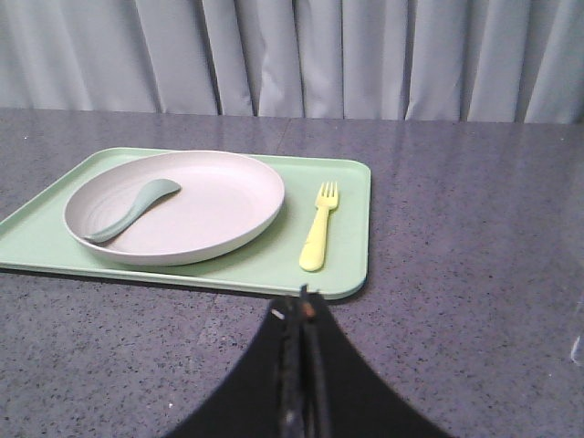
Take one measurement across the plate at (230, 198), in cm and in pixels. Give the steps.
Real size ≈ 21.8 cm
Edge pixels: (67, 226), (284, 190)
Size in pixels = √((284 − 67)² + (226 − 190)²) = 220 px
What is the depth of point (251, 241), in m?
0.451
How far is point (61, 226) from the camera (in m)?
0.482
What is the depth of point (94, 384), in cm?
31.0
